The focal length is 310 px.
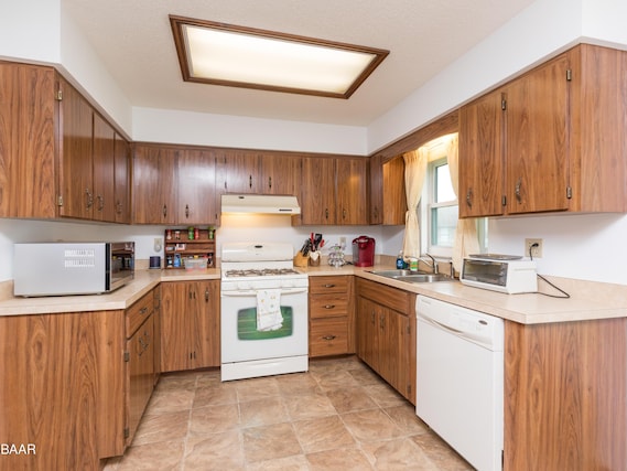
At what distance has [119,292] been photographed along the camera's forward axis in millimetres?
1879

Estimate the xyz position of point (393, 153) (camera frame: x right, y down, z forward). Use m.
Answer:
(0.80, -0.82, 3.16)

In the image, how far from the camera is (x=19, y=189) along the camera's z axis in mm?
1570

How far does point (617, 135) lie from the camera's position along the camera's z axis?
5.19 feet

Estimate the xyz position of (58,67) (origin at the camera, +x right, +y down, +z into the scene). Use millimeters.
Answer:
(-1365, -896, 1605)

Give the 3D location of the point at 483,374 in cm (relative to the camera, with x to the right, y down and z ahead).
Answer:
(84, 69, 159)

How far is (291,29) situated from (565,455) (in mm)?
2640

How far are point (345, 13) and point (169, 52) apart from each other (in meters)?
1.20

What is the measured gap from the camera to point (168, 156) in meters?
3.02

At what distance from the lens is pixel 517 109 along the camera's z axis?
1815mm

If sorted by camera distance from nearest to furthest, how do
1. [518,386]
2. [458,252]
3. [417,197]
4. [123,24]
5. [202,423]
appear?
[518,386], [123,24], [202,423], [458,252], [417,197]

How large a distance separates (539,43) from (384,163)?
1777 millimetres

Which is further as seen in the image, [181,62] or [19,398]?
[181,62]

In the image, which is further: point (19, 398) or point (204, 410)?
point (204, 410)

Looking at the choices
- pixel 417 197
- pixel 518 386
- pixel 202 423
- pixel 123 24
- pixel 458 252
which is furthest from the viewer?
pixel 417 197

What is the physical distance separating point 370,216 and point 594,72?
222 centimetres

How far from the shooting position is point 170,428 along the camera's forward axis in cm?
204

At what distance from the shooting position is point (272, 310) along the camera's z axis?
2.75 metres

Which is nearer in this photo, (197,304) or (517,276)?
(517,276)

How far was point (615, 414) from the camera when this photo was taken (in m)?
1.60

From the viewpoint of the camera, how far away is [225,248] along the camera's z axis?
10.4 feet

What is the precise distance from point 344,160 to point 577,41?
222 centimetres

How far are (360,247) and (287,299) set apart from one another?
108 cm
